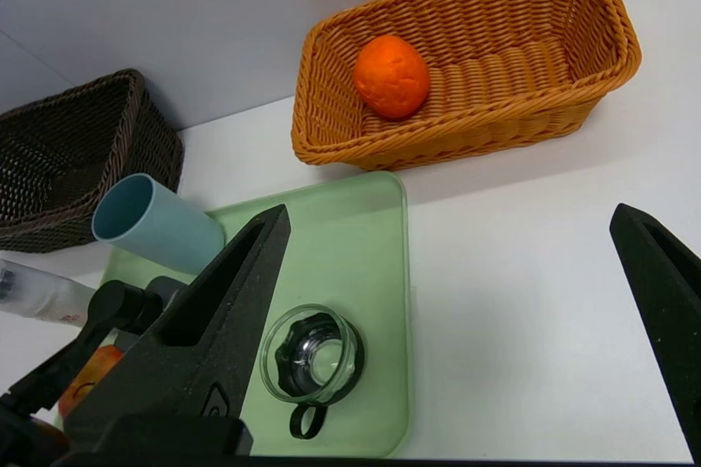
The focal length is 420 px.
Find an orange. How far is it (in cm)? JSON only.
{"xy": [390, 67], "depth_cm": 39.4}
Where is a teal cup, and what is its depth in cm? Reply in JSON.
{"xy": [147, 222], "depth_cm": 37.6}
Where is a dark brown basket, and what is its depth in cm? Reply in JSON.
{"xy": [87, 137], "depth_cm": 57.9}
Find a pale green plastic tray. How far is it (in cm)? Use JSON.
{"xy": [344, 273], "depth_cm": 40.6}
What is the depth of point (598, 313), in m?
0.322
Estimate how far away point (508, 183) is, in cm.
40.3
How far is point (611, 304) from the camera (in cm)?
32.3
